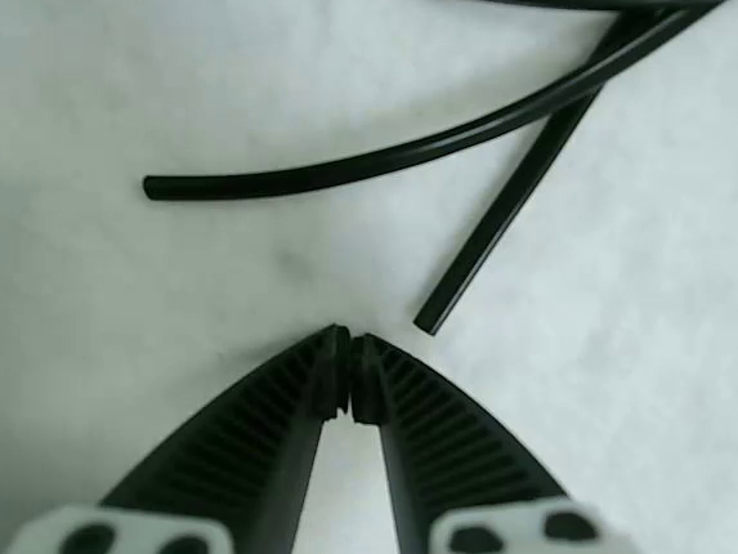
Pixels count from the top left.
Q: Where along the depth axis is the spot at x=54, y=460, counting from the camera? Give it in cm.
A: 14.3 centimetres.
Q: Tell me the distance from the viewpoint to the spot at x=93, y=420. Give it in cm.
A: 14.0 centimetres.
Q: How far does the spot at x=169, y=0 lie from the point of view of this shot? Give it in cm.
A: 11.1 centimetres.
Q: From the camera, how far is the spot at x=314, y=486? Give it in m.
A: 0.149 metres.
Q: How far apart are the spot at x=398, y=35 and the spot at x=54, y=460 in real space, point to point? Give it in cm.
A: 12.7 centimetres.
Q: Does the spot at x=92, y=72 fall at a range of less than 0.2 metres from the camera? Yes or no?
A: Yes.
